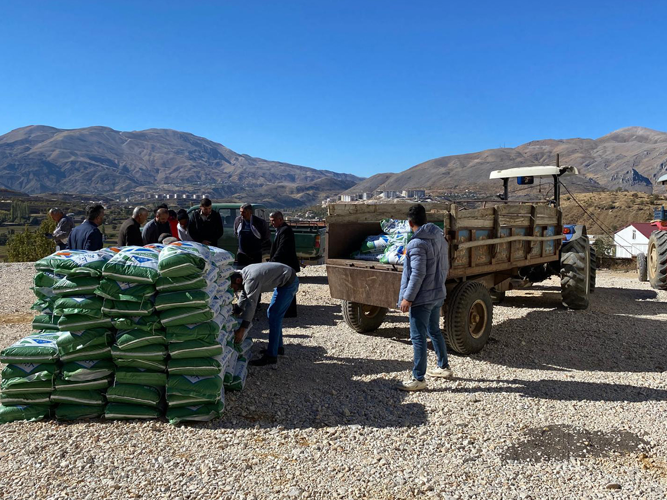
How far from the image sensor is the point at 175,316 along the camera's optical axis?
404 cm

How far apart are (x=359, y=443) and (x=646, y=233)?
1609 inches

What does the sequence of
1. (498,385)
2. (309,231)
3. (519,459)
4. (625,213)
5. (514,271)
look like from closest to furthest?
(519,459) < (498,385) < (514,271) < (309,231) < (625,213)

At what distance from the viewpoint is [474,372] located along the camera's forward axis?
550 centimetres

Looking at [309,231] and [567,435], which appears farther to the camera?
[309,231]

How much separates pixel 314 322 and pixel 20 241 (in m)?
28.0

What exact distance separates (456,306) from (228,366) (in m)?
2.69

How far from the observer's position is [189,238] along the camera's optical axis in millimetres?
8197

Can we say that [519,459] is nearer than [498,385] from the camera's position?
Yes

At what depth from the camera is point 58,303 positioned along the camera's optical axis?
165 inches

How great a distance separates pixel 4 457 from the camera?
3507mm

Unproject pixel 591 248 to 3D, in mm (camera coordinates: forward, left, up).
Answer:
(9854, -5058, 26)

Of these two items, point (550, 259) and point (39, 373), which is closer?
point (39, 373)

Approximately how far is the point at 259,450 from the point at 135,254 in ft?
6.18

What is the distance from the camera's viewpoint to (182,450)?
143 inches

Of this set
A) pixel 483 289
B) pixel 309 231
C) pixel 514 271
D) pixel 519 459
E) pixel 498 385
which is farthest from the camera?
pixel 309 231

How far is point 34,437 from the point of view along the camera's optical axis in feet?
12.4

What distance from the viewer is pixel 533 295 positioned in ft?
34.6

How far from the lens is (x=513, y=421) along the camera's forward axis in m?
4.18

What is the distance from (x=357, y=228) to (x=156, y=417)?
3618 mm

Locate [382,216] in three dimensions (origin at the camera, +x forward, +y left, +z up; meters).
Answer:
(6.39, -0.62, 0.43)

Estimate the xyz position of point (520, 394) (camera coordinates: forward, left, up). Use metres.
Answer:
(4.82, -1.79, -1.38)

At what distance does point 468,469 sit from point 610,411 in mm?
1787
